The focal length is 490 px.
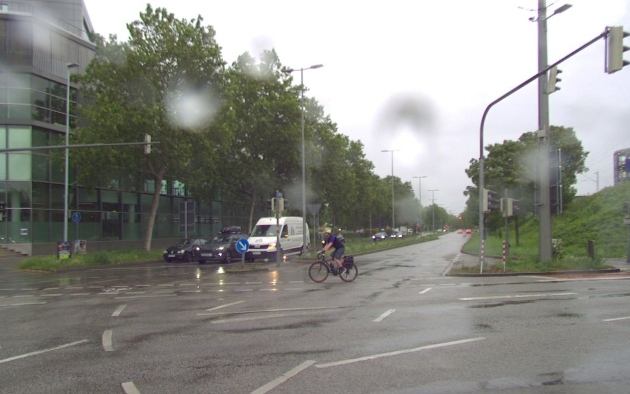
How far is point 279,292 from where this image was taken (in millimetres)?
13313

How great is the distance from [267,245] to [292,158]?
16.3 metres

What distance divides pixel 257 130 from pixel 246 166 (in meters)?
3.44

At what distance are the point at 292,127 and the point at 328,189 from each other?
1696 cm

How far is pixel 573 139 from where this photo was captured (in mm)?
56032

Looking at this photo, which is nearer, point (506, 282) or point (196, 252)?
point (506, 282)

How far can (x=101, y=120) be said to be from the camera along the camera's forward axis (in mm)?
25225

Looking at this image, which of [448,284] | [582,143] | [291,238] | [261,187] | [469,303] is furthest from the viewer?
[582,143]

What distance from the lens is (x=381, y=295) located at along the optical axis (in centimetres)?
1242

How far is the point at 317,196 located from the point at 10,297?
1756 inches

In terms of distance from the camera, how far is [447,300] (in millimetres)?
11165

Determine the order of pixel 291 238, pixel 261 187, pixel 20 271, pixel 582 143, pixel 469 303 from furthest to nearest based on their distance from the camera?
1. pixel 582 143
2. pixel 261 187
3. pixel 291 238
4. pixel 20 271
5. pixel 469 303

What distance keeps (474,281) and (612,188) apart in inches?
1846

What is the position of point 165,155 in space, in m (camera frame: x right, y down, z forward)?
(-10.05, -2.72, 32.30)

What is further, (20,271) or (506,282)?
(20,271)

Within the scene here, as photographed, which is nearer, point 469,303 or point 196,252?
point 469,303

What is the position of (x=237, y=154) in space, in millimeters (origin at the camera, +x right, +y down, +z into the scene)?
(-6707, -3502, 41669)

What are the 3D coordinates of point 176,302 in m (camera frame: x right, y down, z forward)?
(-3.23, 2.38, 11.08)

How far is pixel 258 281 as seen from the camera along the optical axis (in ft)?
53.6

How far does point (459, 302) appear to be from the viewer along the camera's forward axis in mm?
10981

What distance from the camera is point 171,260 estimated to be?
29.2 m

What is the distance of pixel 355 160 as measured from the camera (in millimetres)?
73785

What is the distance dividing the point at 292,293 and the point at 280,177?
36.7m
